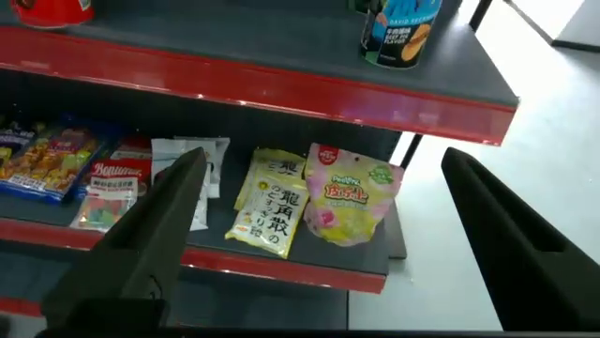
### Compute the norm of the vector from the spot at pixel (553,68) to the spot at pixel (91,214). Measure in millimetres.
That's roughly 3194 millimetres.

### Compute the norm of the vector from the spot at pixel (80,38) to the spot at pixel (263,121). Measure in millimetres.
That's roughly 461 millimetres.

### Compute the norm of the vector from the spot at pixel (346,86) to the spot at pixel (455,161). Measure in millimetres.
That's roughly 194 millimetres.

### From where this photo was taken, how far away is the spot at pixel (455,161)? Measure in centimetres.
The depth is 11.5 centimetres.

